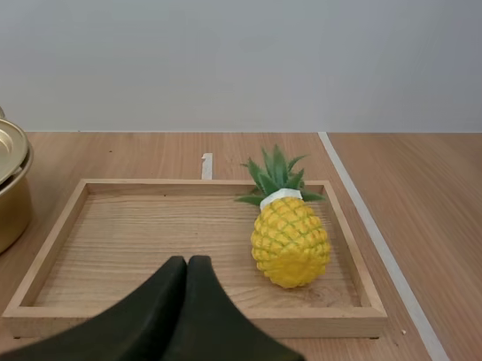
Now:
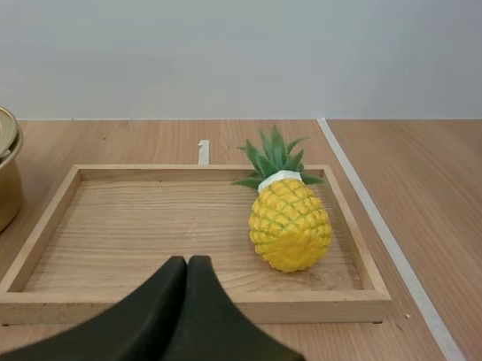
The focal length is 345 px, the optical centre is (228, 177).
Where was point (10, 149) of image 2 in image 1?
[21, 166]
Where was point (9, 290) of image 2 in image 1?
[20, 305]
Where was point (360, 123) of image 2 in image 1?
[360, 137]
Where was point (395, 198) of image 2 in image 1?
[393, 213]
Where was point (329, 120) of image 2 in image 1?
[330, 134]
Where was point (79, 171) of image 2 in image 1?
[86, 185]
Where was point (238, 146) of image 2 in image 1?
[241, 162]
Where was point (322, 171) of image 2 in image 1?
[322, 187]
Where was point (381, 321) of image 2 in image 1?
[378, 337]
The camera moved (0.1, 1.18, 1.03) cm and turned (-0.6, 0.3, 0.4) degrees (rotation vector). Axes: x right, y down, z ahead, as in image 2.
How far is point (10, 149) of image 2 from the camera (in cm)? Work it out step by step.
Same point in image 1: (21, 166)
Lens distortion: small
Corrected for the turn = (21, 166) rotated by (0.6, -0.3, -0.4) degrees = (18, 164)
Shift in y = 164 - 149 = 15 px
Pixels from centre = 164 - 177 = -13 px
Depth = (focal length * move down - pixels from centre * move ahead) / shift = (345 * 1.18 - (-13) * 1.03) / 15 = (407.1 - (-13.39)) / 15 = 420.49 / 15 = 28.0 cm
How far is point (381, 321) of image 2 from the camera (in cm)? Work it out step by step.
Same point in image 1: (378, 337)
Lens distortion: small
Corrected for the turn = (378, 337) rotated by (0.6, -0.3, -0.4) degrees = (376, 331)
Shift in y = 331 - 321 = 10 px
Pixels from centre = 331 - 177 = 154 px
Depth = (focal length * move down - pixels from centre * move ahead) / shift = (345 * 1.18 - 154 * 1.03) / 10 = (407.1 - 158.62) / 10 = 248.48 / 10 = 24.8 cm
